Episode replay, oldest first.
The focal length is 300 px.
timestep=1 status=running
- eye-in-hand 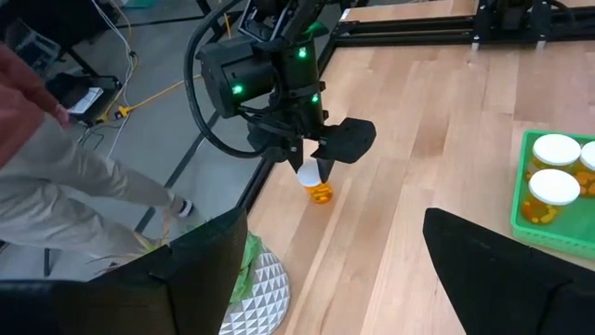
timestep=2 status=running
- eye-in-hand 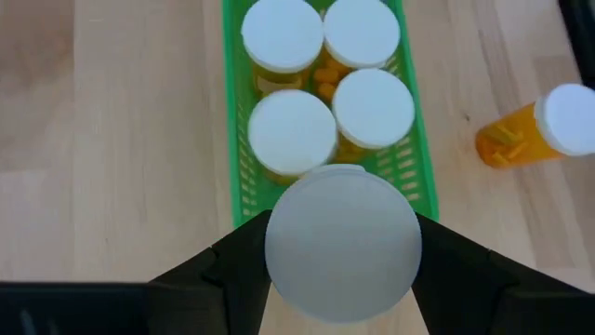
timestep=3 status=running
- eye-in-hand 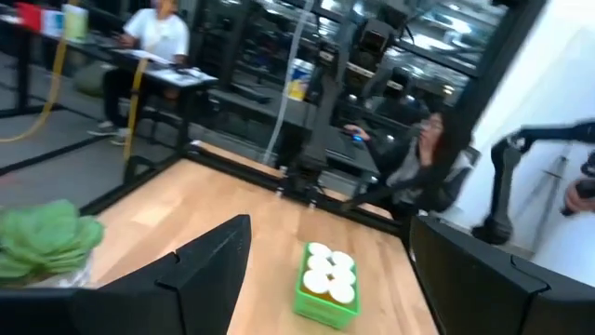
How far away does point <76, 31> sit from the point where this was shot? 202.8 cm.
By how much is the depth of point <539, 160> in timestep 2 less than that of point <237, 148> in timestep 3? 320.7 cm.
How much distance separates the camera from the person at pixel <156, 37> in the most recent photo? 241.6 cm.
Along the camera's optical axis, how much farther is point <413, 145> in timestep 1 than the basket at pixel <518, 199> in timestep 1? 12.5 cm.
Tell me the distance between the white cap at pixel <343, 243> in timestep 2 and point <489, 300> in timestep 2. 4.1 cm.
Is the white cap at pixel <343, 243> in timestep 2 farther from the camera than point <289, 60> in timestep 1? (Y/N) N.
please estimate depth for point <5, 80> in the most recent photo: 293.2 cm.
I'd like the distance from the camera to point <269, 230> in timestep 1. 50.2 cm.
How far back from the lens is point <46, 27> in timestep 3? 196.8 cm.
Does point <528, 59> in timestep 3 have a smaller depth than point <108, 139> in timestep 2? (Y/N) N.
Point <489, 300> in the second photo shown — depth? 5.3 cm.
